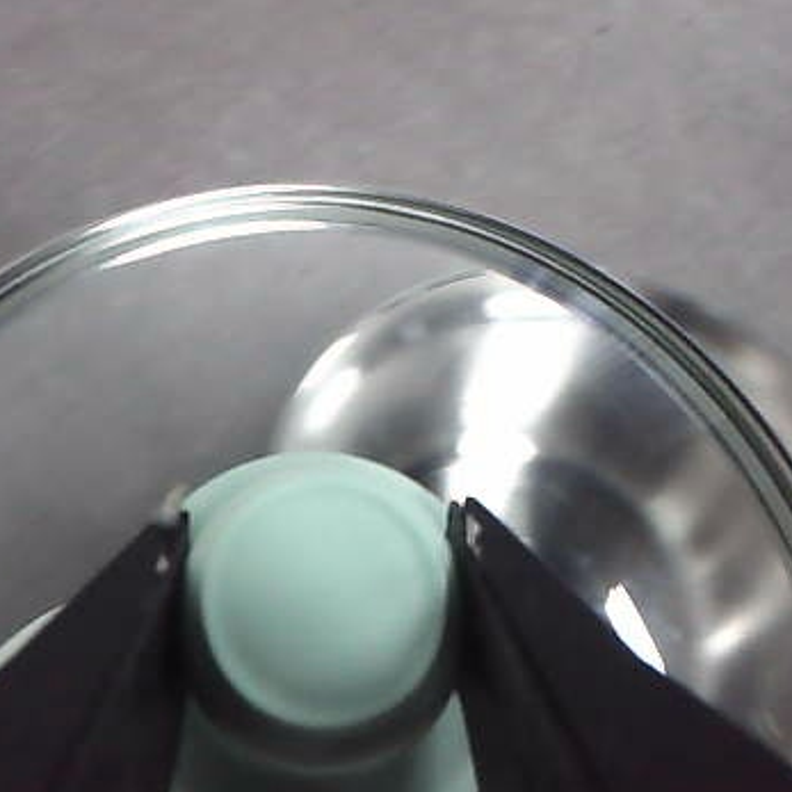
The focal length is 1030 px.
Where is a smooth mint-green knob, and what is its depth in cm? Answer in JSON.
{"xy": [320, 555], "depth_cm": 10.7}
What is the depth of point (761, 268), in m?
0.479
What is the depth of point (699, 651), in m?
0.151
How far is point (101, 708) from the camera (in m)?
0.082
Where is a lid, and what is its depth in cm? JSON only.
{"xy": [635, 441], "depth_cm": 16.6}
